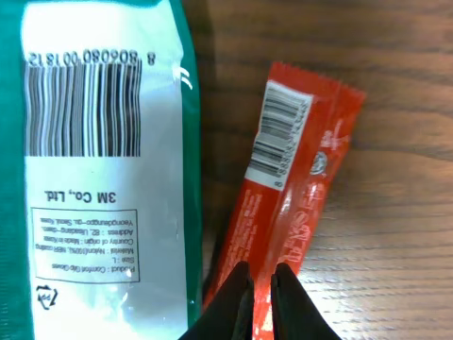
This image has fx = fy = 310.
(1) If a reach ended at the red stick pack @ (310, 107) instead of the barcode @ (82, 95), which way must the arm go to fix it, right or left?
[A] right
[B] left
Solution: B
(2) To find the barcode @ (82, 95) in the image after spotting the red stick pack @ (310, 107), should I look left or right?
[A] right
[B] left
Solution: B
